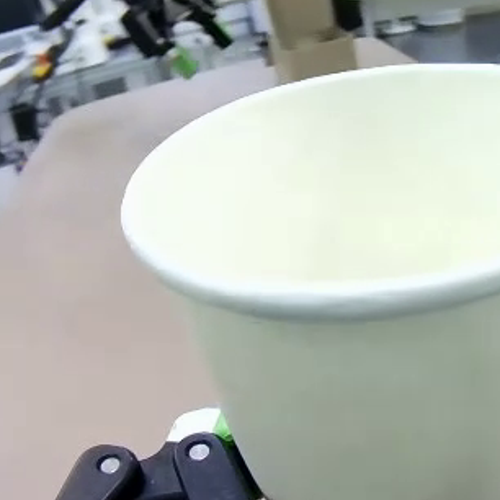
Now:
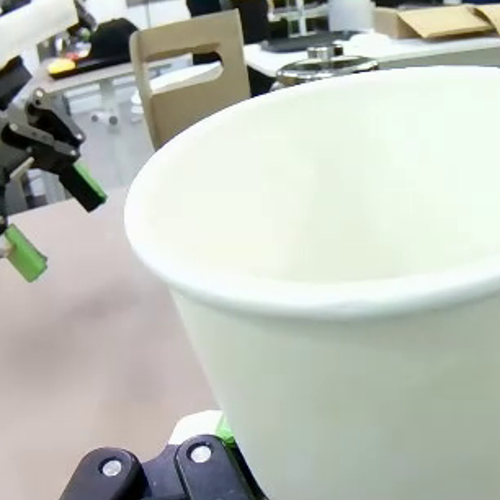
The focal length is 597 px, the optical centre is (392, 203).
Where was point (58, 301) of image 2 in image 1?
[191, 120]
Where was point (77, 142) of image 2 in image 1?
[215, 7]
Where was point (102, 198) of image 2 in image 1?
[229, 41]
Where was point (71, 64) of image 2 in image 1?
out of view
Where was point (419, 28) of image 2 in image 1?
out of view
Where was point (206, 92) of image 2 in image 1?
out of view
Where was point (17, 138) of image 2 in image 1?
out of view
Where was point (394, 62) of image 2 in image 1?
out of view
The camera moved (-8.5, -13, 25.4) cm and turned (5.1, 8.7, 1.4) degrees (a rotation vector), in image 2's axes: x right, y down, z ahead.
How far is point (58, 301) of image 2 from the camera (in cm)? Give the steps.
Same point in image 1: (191, 120)
Lens distortion: too large to triangulate
Depth by eye ≈ 49.2 cm
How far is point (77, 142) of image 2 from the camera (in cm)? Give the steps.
Same point in image 1: (215, 7)
Lens distortion: too large to triangulate
Depth by eye ≈ 42.6 cm
